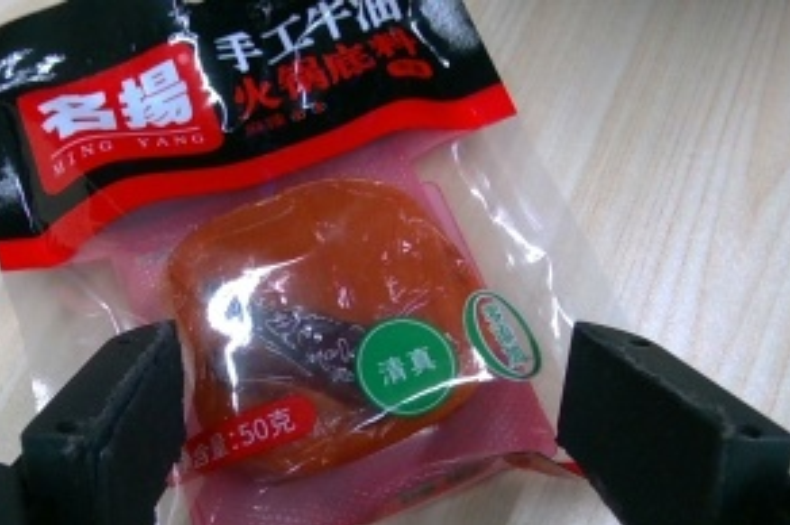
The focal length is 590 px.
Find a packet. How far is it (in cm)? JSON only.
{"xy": [244, 185], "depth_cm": 12.5}
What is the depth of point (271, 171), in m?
0.126
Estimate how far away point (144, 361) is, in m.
0.081
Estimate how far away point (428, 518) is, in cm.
11.6
